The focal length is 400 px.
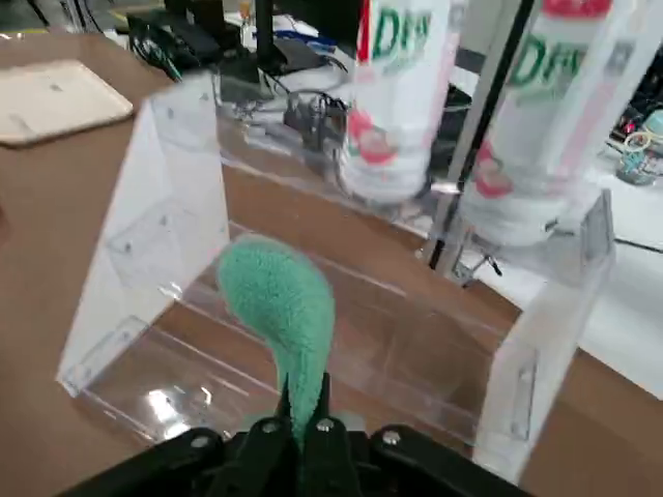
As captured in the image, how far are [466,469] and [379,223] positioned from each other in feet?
1.578

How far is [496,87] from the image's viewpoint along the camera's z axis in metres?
0.341

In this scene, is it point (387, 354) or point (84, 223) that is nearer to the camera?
point (387, 354)

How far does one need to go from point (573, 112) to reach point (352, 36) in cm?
76.2

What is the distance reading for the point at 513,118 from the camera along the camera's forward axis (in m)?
0.223

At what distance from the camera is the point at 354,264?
1.652ft

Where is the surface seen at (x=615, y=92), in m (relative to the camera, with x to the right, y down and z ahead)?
(0.140, -0.078, 0.197)

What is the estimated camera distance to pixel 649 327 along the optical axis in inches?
18.88

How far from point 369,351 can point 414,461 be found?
0.333 metres

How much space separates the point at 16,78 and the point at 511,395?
1.015 m

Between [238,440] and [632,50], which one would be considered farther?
[632,50]

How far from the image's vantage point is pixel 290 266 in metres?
0.148

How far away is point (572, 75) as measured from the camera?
193 millimetres

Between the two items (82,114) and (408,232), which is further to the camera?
(82,114)

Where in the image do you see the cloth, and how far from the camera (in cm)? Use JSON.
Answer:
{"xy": [281, 310], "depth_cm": 14.4}

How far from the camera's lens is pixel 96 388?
1.180 ft

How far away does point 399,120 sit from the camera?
24.7cm

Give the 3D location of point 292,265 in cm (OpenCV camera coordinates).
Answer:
(-1.5, 0.6, 14.8)
